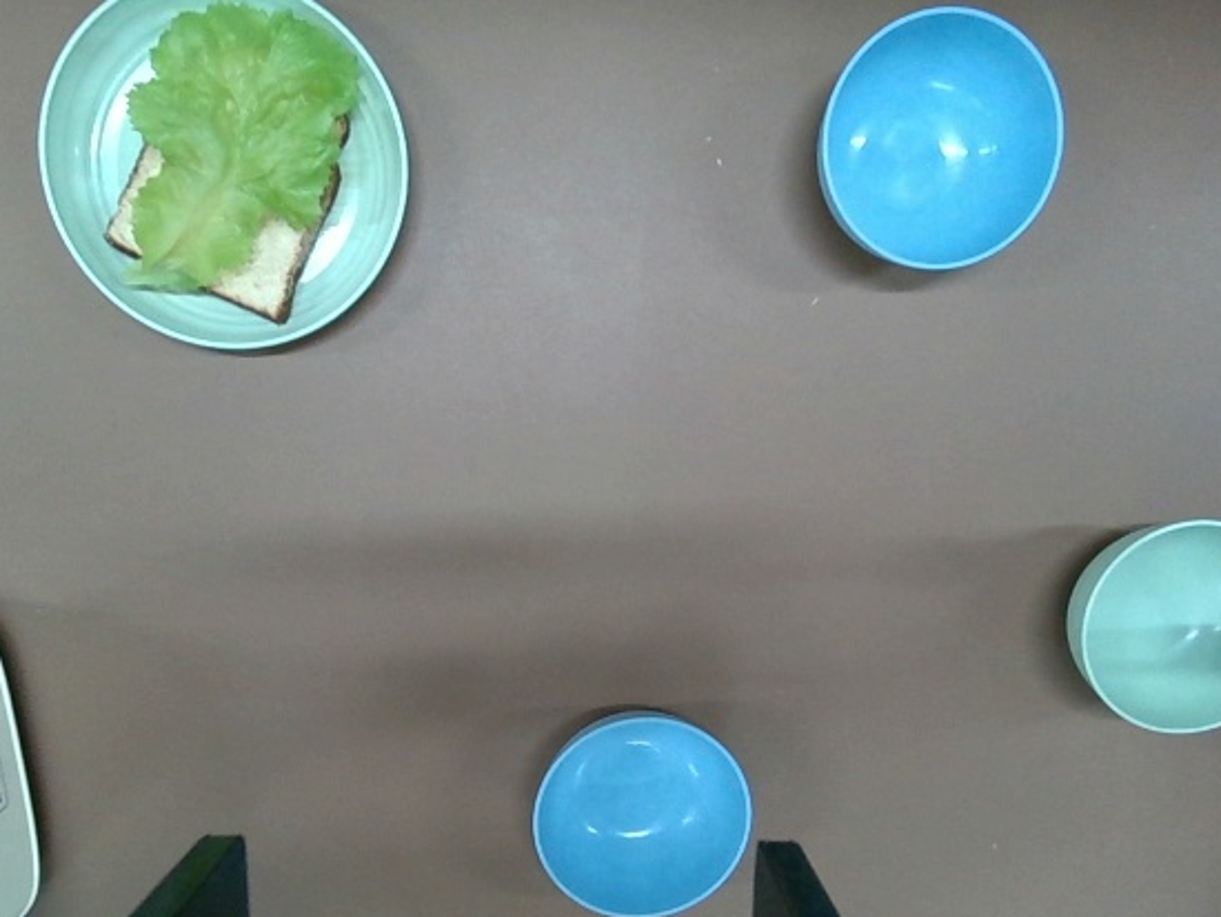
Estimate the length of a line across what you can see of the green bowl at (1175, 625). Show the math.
Real size ~ 13.4 cm
Edge pixels: (1164, 525), (1164, 733)
Size in pixels = 733 - 525 = 208 px
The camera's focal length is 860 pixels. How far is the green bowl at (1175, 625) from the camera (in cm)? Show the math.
Distance = focal length * real size / size in pixels = 860 * 13.4 / 208 = 55.4 cm
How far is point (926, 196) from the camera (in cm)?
50.9
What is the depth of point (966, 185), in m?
0.504
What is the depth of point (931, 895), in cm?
60.6
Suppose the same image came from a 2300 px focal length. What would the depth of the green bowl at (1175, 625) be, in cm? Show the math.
Distance = focal length * real size / size in pixels = 2300 * 13.4 / 208 = 148.2 cm
